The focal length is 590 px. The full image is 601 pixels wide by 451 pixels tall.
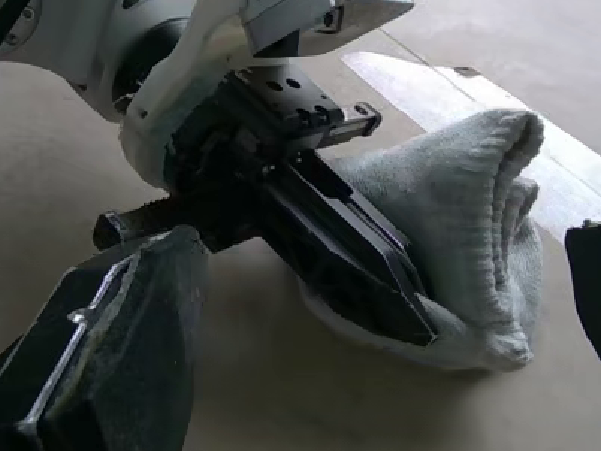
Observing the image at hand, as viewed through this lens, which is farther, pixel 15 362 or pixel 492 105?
pixel 492 105

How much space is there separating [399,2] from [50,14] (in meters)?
0.140

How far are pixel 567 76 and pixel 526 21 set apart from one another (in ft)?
0.204

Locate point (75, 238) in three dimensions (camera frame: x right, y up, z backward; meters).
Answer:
(-0.088, -0.005, -0.237)

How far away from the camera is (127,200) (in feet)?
0.814

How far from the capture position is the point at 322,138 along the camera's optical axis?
0.198m

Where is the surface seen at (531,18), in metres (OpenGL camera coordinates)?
(0.149, 0.133, -0.359)

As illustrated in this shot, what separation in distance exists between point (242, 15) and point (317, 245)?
2.86 inches

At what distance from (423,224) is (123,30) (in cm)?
13.3

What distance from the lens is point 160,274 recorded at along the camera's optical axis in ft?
0.270

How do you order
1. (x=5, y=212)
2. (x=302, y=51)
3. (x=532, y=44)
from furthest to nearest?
(x=532, y=44), (x=5, y=212), (x=302, y=51)

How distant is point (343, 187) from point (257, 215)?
0.099ft

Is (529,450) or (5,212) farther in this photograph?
(5,212)

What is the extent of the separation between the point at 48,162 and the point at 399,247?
0.560 feet

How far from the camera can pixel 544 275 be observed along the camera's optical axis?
8.79 inches

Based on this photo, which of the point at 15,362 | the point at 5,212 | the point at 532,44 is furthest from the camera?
the point at 532,44

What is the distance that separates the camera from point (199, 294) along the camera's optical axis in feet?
0.329

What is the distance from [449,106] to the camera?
298 millimetres

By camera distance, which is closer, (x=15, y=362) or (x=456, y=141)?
(x=15, y=362)

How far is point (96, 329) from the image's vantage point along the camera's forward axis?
0.069 metres

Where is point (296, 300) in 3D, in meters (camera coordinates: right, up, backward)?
(-0.001, -0.027, -0.218)

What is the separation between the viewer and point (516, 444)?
18.4cm

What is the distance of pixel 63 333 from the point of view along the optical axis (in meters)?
0.068
